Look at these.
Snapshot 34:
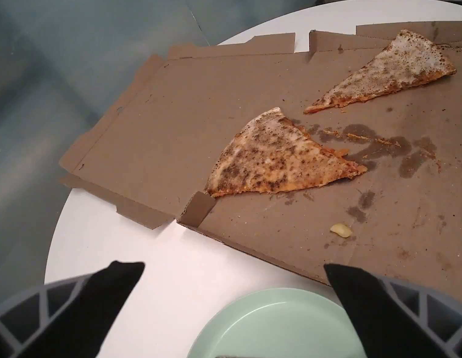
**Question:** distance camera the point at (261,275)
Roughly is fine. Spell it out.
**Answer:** Thirty-two centimetres.

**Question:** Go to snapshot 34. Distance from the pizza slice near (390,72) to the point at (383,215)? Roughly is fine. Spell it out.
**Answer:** Twenty-three centimetres.

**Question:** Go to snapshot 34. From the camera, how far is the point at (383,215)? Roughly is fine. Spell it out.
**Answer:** Thirty centimetres.

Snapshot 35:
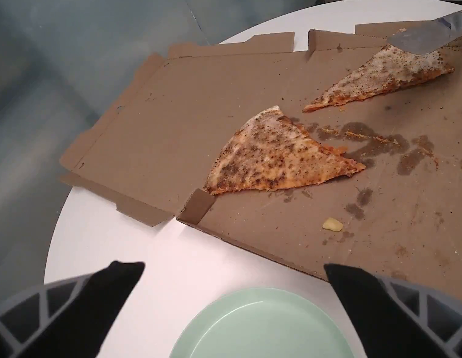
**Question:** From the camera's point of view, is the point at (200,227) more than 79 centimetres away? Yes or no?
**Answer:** No.

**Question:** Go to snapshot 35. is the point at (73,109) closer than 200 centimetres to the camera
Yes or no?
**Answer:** Yes.

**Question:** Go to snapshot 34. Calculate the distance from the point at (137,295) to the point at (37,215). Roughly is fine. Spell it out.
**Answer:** Fifty-four centimetres.

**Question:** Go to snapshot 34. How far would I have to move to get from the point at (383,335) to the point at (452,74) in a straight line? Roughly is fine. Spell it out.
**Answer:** Forty-five centimetres.

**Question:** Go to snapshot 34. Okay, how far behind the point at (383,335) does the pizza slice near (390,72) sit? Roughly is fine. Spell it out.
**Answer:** Thirty-four centimetres.

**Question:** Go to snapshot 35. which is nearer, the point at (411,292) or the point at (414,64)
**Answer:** The point at (411,292).

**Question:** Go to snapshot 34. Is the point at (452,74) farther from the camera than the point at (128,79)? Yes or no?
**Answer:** No.

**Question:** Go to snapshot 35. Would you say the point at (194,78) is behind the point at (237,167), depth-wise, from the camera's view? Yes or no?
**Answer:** Yes.

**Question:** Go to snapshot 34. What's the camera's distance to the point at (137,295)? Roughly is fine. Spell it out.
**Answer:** Thirty-eight centimetres.

